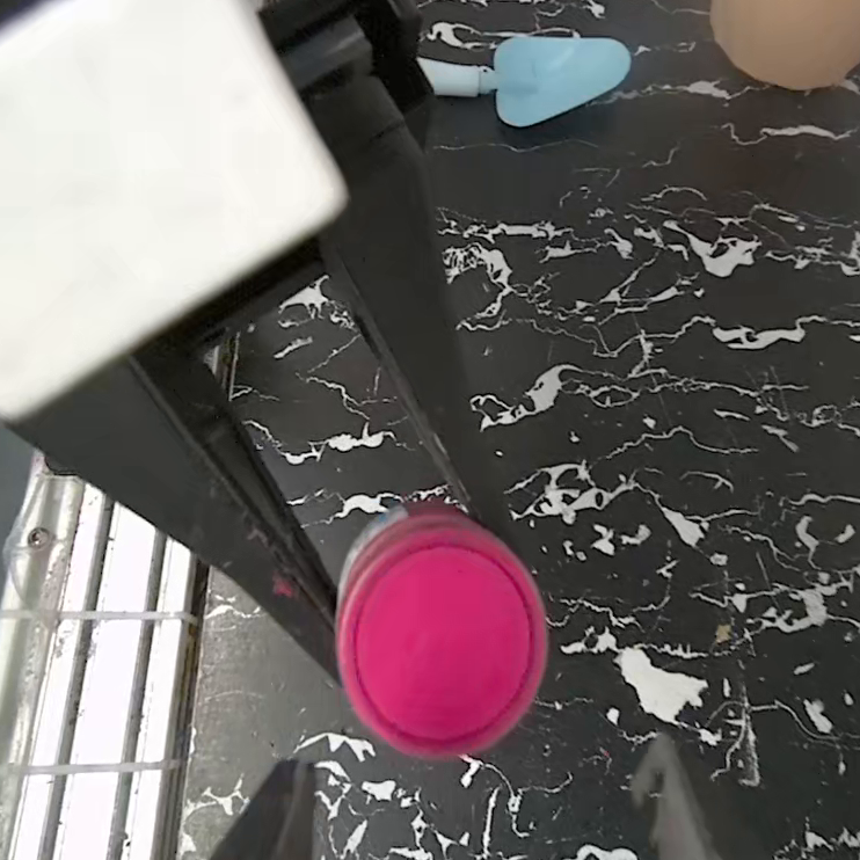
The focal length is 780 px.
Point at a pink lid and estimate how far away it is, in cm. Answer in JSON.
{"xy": [444, 627], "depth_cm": 11.9}
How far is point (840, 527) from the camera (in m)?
0.398
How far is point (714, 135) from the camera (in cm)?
50.4
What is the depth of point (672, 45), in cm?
53.7
